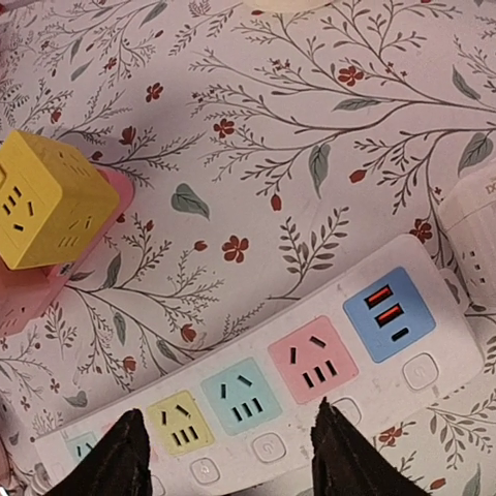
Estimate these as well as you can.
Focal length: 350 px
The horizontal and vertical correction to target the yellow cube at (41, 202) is 9.4 cm left and 3.9 cm up.
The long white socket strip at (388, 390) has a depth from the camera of 14.1 cm.
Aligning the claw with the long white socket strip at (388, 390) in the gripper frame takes 7.3 cm right and 3.3 cm down.
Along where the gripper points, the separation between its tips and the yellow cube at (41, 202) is 9.4 cm.
